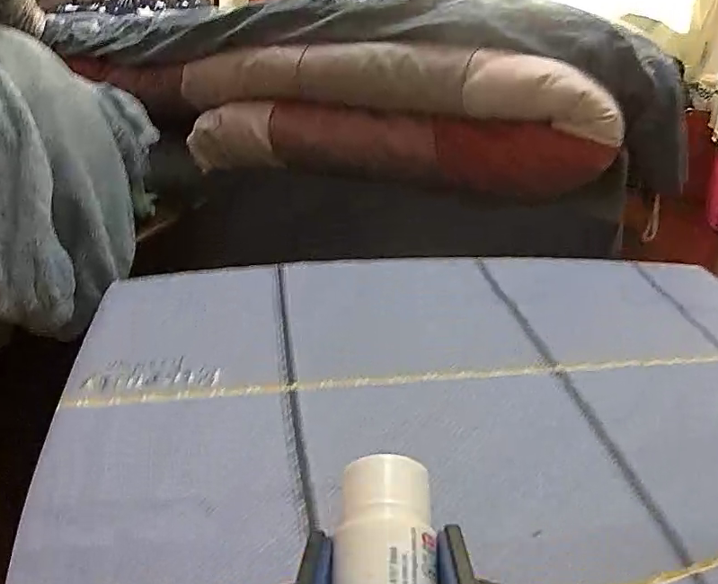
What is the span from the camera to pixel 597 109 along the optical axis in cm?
51.7

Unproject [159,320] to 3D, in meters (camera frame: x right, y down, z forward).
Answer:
(-0.141, 0.016, 0.376)

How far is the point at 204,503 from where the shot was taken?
0.765ft

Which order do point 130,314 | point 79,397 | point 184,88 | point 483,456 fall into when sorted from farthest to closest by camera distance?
point 184,88 > point 130,314 > point 79,397 > point 483,456

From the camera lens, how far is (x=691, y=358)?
35.3cm

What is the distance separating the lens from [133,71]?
0.787 m

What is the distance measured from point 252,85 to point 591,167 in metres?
0.433

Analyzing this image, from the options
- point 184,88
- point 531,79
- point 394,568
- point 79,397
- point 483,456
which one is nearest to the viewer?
point 394,568

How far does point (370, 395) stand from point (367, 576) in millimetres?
213

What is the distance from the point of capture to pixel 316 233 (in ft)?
2.346

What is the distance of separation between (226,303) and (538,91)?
0.389 meters

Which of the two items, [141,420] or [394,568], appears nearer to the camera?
[394,568]

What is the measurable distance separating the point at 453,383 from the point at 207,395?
0.142 metres

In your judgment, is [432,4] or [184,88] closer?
[432,4]

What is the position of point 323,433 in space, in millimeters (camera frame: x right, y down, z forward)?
(-19, 72, 277)

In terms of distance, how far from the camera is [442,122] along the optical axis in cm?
61.7

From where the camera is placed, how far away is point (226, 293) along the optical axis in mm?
406

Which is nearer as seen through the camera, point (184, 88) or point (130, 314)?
point (130, 314)

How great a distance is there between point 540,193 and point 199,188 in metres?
0.460

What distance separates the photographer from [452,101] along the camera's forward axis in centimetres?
59.6

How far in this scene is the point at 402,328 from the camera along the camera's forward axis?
1.210 ft

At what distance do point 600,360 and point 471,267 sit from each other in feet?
0.477

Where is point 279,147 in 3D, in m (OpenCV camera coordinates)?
(-0.101, -0.186, 0.687)
